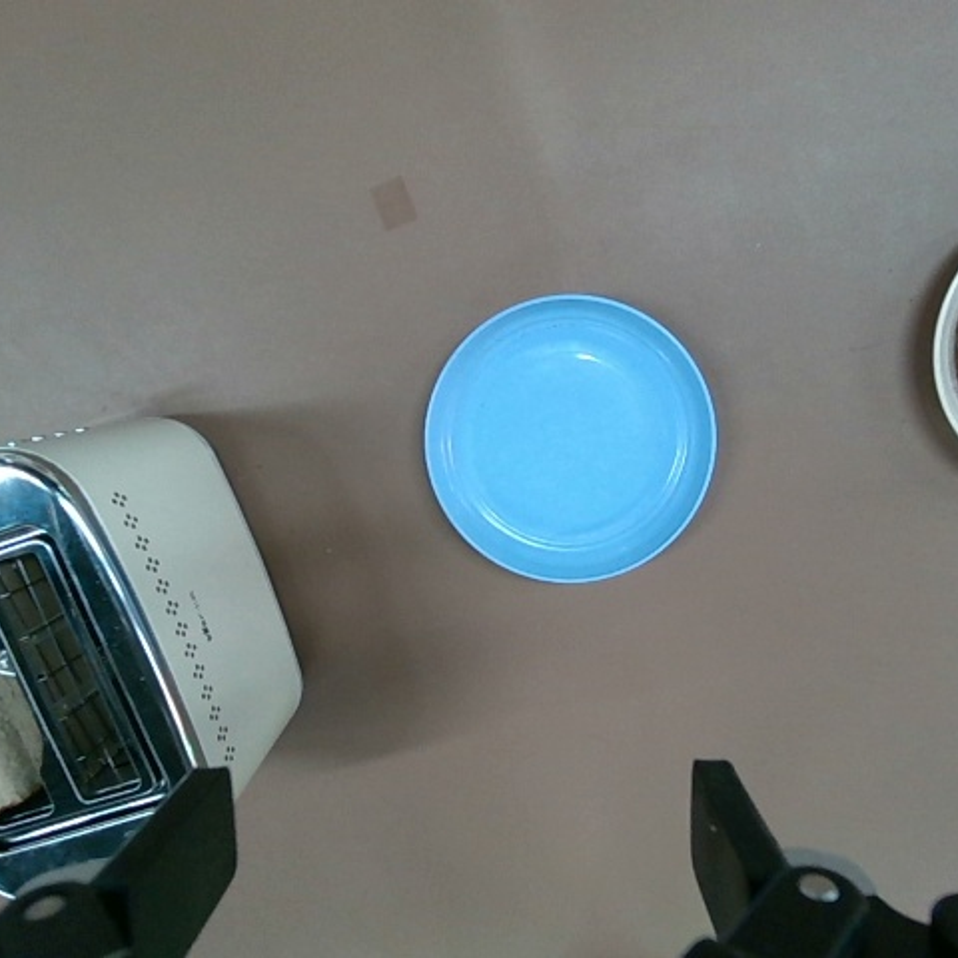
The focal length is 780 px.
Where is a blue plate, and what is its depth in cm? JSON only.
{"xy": [571, 418], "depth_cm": 54.1}
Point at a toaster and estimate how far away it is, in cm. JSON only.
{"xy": [96, 549], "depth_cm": 38.9}
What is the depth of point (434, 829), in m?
0.61
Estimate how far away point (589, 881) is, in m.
0.62
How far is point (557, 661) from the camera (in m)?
0.58
